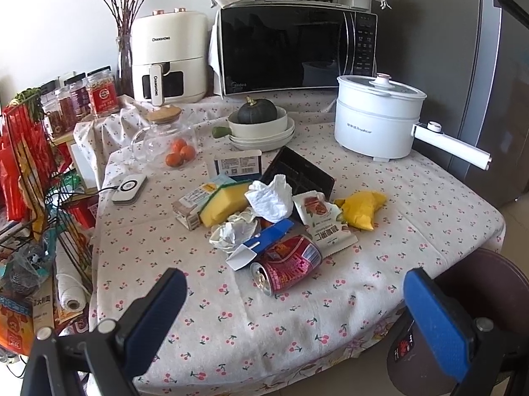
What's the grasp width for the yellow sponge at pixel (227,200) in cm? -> 4
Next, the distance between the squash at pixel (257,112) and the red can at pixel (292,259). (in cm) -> 40
